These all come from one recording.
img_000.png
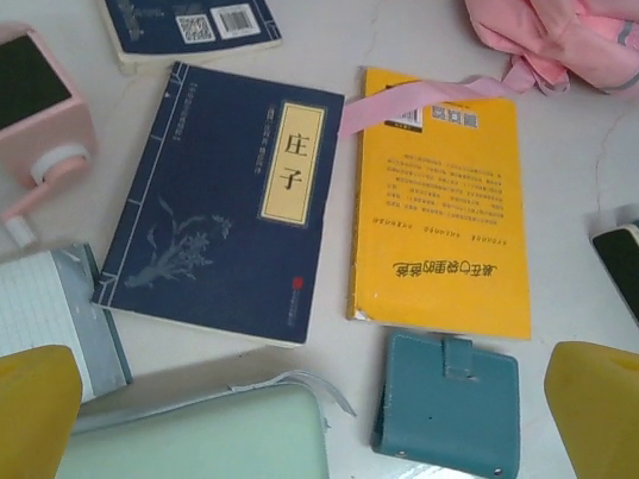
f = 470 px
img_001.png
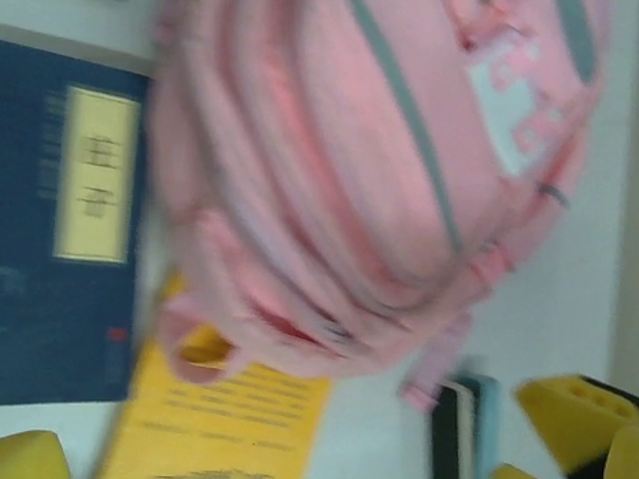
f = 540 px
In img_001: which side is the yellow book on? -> Left.
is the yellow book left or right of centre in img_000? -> Right.
